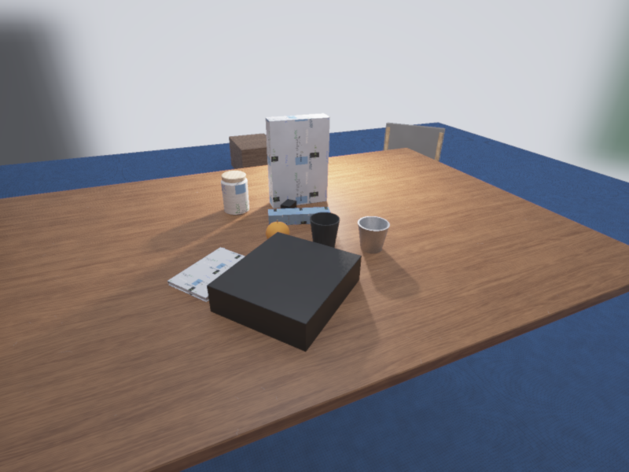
nearest pick (the box at pixel (294, 215), the cup at pixel (371, 237)) ... The cup
farther from viewpoint the point at (222, 309) vs the point at (328, 128) ... The point at (328, 128)
the jar at pixel (235, 193) observed depth ... 113.1cm
the point at (360, 279) depth (from camera) ... 88.6cm
real distance the point at (328, 128) to the point at (222, 309) ... 66.6cm
the cup at pixel (371, 237) / the box at pixel (294, 215) distance ... 26.4cm
nearest pick (the point at (306, 185), the point at (560, 385)) ... The point at (306, 185)
